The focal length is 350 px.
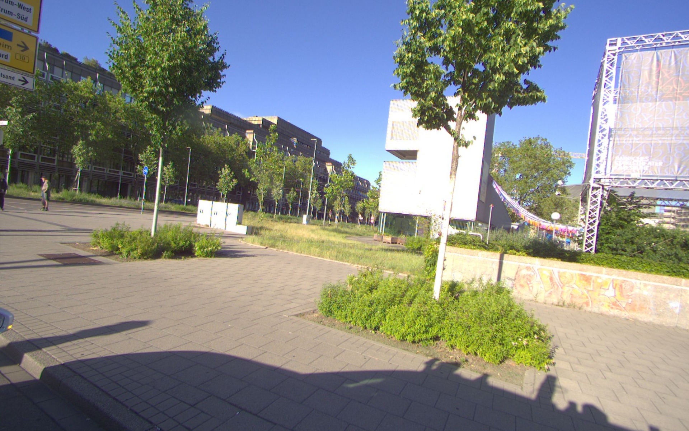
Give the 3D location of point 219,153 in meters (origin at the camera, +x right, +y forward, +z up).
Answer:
(-26.32, 73.51, 14.37)

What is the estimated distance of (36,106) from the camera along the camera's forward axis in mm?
46797

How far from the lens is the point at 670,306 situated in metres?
6.81

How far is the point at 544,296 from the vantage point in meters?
7.85

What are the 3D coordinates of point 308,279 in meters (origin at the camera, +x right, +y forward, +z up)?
(-0.80, 7.44, -1.09)

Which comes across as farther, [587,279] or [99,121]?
[99,121]

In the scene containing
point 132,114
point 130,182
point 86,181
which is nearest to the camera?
point 132,114

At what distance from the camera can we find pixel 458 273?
877 cm

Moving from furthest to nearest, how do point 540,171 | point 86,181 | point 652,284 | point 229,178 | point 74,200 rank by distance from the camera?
point 540,171
point 86,181
point 229,178
point 74,200
point 652,284

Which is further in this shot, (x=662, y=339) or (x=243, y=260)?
(x=243, y=260)

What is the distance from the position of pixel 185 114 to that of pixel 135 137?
6299 centimetres

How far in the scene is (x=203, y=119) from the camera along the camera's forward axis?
30.5 feet

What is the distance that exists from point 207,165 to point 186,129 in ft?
210

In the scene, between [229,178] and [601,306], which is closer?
[601,306]

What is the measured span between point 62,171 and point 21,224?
58.0 meters

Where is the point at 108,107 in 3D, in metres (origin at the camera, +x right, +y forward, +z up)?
(-34.80, 51.79, 16.47)

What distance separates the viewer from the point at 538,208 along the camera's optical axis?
2770 inches

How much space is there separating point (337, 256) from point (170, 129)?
5.68 m

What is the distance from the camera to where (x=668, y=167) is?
39.2 ft

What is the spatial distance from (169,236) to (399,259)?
787 centimetres

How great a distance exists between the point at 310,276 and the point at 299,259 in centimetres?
230

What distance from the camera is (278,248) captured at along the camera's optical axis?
1197 centimetres

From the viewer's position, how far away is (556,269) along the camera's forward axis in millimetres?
7750
